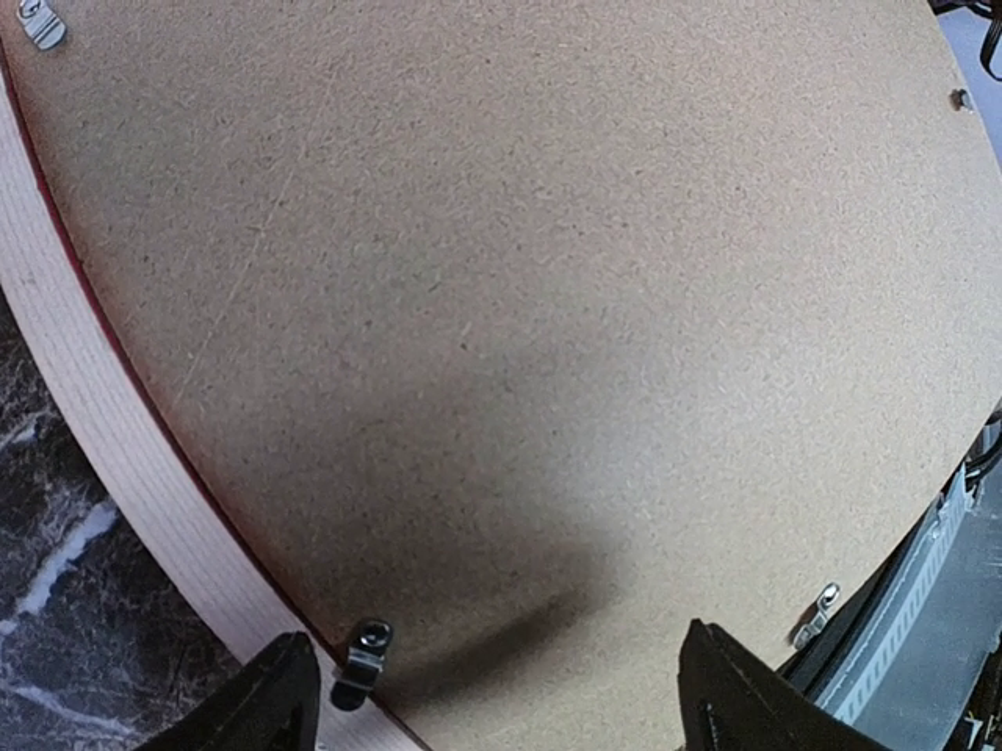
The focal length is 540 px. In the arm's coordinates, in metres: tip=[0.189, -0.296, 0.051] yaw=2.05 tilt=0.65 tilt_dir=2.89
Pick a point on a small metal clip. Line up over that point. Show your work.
Small metal clip: at (808, 632)
Where the gripper would land: (463, 630)
Error right in the image ≈ 0.105 m
Error up in the image ≈ -0.024 m
Image right, in the arm's axes = (cos(yaw), sin(yaw)) = (cos(2.05), sin(2.05)) = (-0.461, 0.887)
Image up, in the arm's axes = (-sin(yaw), cos(yaw)) = (-0.887, -0.461)
Move = error right × image right + error up × image up = 0.105 × (-0.461, 0.887) + (-0.024) × (-0.887, -0.461) = (-0.027, 0.104) m
Goal = tip + move = (0.189, -0.296) + (-0.027, 0.104) = (0.162, -0.192) m
Length of the move = √((-0.027)² + 0.104²) = 0.107 m
Lined up to begin with (within 0.02 m)? 0.107 ≥ 0.02, so no
